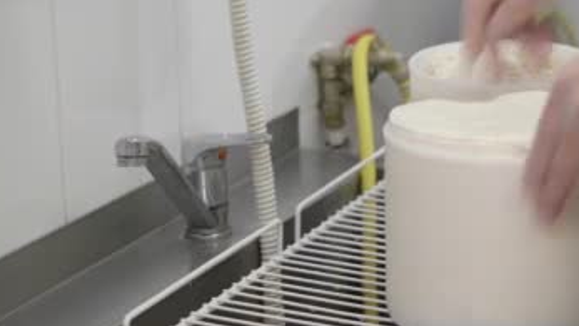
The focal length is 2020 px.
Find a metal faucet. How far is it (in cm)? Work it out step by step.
Location: (192, 178)
Endpoints: (124, 137), (227, 201)
Apparent span = √((227 − 124)² + (201 − 137)²) = 121 px
Physical span ≈ 12.9 cm
Depth = focal length × physical span / apparent span = 2020 × 12.9 / 121 = 215.4 cm
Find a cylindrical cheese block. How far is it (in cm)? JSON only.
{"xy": [484, 233], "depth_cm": 174.9}
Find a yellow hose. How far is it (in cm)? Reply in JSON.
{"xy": [369, 184], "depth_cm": 230.3}
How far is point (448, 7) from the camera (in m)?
2.93
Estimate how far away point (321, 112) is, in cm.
251.8
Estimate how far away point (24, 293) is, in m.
1.97
